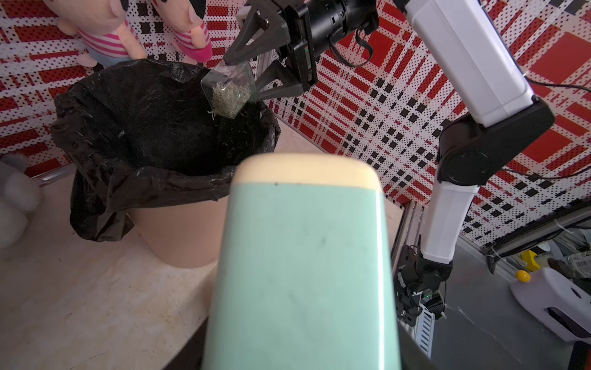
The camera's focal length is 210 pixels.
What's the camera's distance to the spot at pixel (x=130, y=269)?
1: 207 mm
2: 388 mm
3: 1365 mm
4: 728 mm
2
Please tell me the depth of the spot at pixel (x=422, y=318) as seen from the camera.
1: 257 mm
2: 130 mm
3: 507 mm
3
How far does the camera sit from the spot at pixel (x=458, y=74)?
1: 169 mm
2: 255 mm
2
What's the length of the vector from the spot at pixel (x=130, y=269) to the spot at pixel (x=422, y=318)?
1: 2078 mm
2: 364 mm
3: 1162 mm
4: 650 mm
4
